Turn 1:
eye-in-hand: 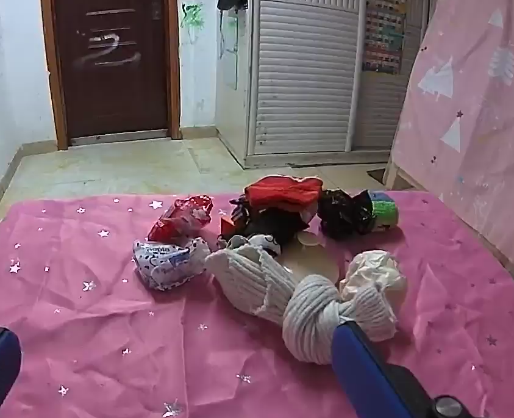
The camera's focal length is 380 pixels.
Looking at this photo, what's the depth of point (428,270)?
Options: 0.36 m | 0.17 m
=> 0.36 m
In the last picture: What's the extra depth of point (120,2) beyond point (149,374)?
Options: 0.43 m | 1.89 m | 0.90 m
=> 1.89 m
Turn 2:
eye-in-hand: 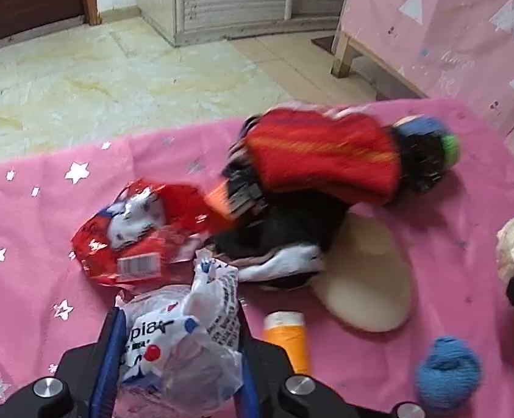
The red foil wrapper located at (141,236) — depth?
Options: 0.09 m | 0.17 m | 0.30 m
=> 0.17 m
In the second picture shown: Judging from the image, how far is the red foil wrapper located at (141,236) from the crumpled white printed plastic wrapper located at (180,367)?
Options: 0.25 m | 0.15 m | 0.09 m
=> 0.09 m
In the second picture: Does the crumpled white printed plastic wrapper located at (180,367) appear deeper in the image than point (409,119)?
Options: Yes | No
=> No
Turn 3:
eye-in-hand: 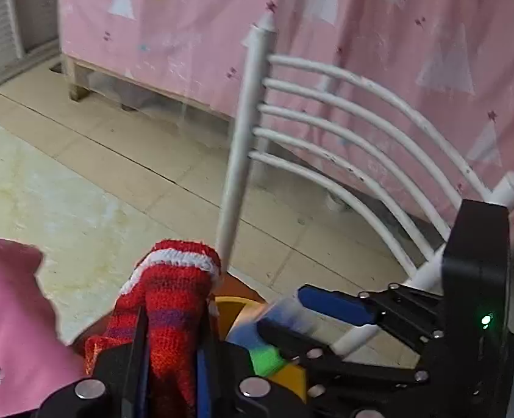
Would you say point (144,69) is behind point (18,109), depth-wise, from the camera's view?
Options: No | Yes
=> No
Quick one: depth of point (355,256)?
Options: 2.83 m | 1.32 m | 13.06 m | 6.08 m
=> 1.32 m
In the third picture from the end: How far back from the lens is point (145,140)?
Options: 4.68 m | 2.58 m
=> 2.58 m
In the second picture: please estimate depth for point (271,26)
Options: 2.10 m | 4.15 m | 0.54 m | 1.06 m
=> 2.10 m
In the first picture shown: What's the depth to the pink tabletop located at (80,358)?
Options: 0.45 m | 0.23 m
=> 0.23 m
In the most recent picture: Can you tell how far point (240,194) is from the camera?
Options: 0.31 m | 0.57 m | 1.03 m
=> 0.57 m
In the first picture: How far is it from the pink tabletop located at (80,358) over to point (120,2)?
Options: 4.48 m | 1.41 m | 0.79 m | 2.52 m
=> 2.52 m
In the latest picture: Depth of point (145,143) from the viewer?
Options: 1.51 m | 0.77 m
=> 1.51 m
